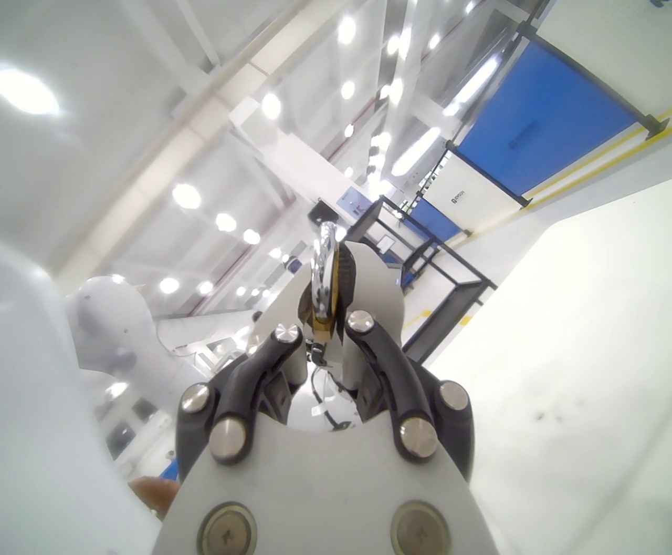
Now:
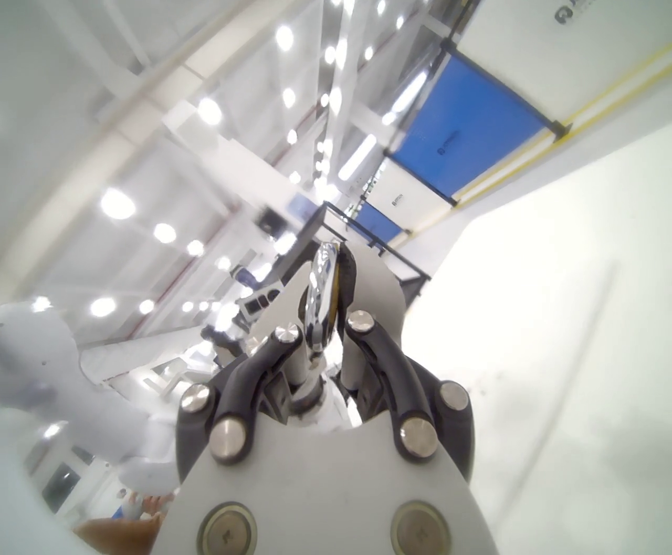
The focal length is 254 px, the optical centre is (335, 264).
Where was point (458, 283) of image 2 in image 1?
[535, 297]
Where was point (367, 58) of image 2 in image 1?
[432, 46]
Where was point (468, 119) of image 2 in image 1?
[546, 110]
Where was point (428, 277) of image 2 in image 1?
[490, 283]
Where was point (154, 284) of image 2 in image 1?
[214, 268]
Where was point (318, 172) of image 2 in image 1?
[372, 167]
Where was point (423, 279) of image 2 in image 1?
[485, 285]
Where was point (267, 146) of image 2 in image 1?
[324, 140]
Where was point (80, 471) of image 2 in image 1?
[136, 429]
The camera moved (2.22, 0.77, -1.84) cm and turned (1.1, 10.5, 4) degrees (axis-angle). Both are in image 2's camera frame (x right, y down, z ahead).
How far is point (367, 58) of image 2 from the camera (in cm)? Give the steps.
Match in image 1: (432, 46)
Lens distortion: too large to triangulate
Depth by eye ≈ 451.8 cm
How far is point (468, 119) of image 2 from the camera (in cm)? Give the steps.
Match in image 1: (546, 110)
Lens distortion: too large to triangulate
Depth by eye ≈ 211.6 cm
